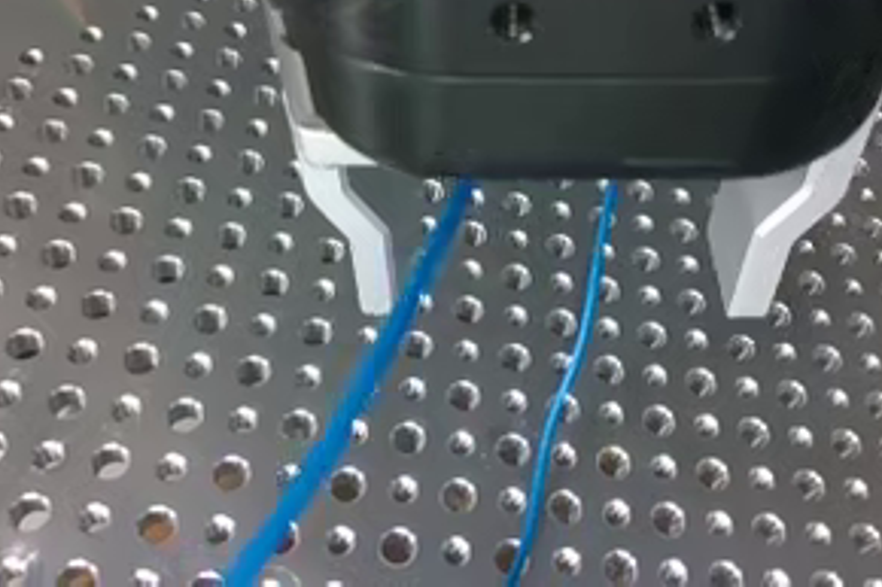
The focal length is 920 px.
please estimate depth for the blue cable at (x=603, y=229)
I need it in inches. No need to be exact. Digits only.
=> 12
